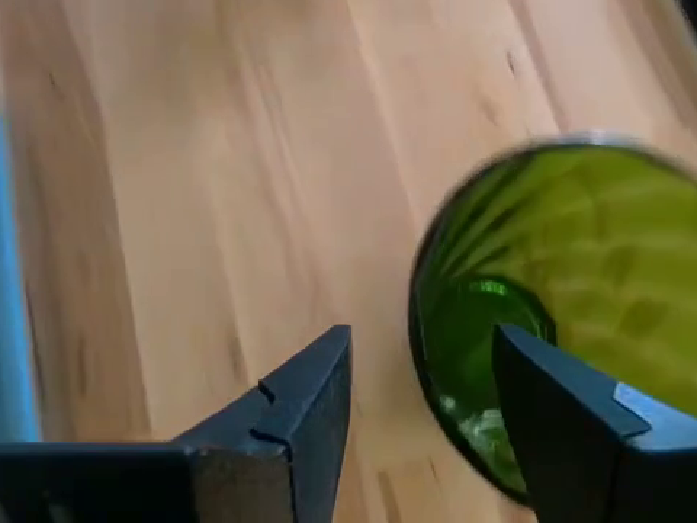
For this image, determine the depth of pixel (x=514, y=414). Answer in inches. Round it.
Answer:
It's roughly 4in from the lens.
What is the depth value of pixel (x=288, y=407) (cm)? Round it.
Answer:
7cm, roughly.
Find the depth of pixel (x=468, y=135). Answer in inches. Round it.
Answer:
I'd say 9in.
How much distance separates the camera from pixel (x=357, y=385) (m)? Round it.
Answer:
The depth is 0.21m.
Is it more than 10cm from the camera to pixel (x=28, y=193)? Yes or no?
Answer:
yes
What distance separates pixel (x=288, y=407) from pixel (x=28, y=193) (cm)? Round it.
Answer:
My estimate is 23cm.
